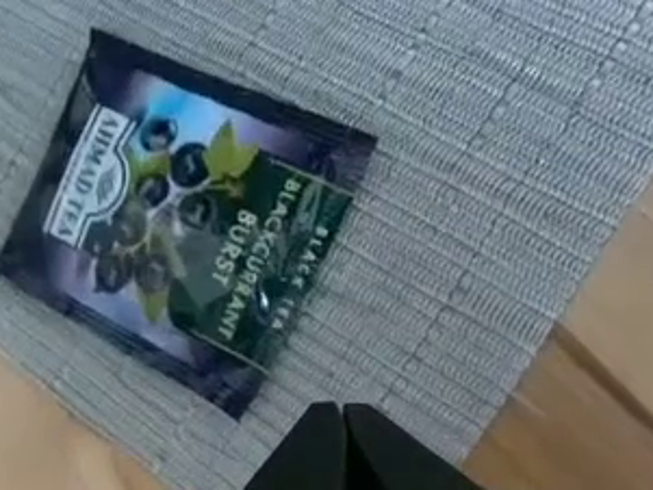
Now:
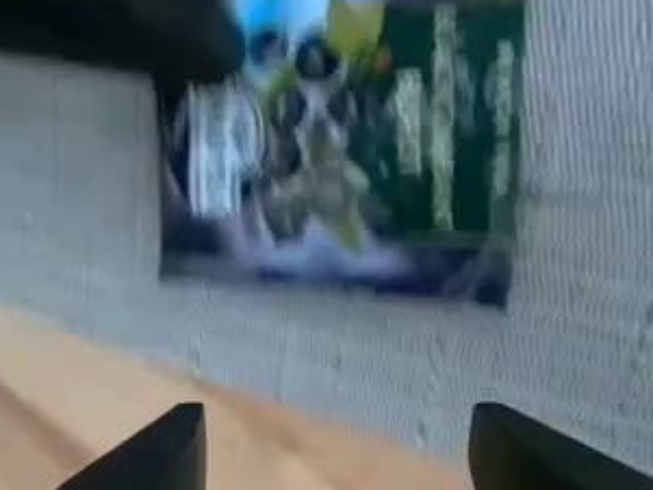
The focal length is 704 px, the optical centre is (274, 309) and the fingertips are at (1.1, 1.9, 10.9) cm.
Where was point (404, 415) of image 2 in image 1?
[149, 443]
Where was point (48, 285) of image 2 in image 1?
out of view
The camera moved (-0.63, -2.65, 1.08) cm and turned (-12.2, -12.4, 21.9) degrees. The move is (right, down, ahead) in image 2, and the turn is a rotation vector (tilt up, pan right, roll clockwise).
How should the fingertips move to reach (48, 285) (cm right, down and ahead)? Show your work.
Match in image 1: out of view, so can't triangulate
Depth ≈ 18.4 cm
Right of the camera = (x - centre x) · depth / focal length = (48 - 274) · 18.4 / 704 = -5.9 cm
Down from the camera = (y - centre y) · depth / focal length = (285 - 309) · 18.4 / 704 = -0.6 cm
From the fingertips = (right, down, depth) - fingertips = (-5.9, -0.6, 18.4) - (1.1, 1.9, 10.9) = (-7.0, -2.5, 7.5) cm
Between the fingers? no
